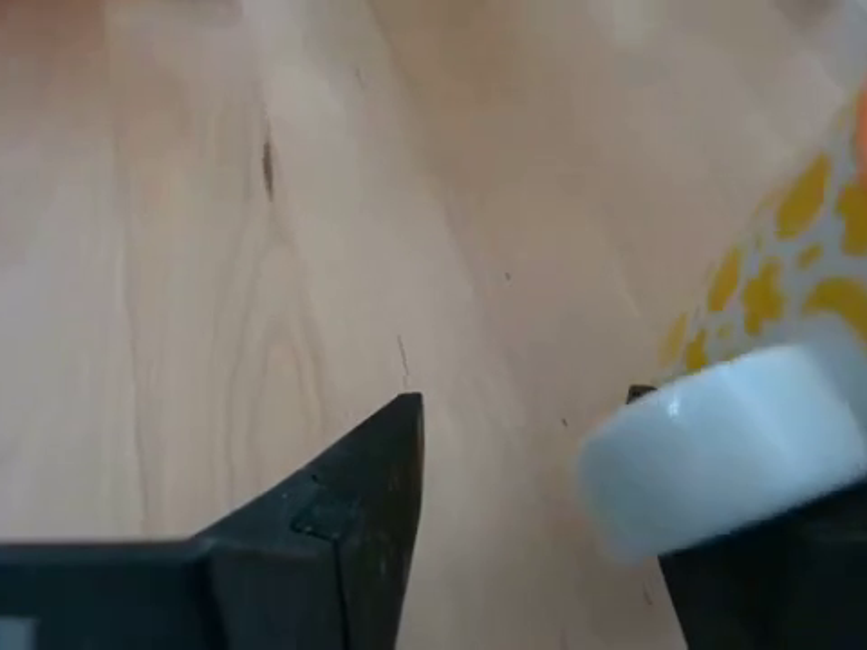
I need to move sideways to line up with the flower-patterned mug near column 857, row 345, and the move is 3 cm right.
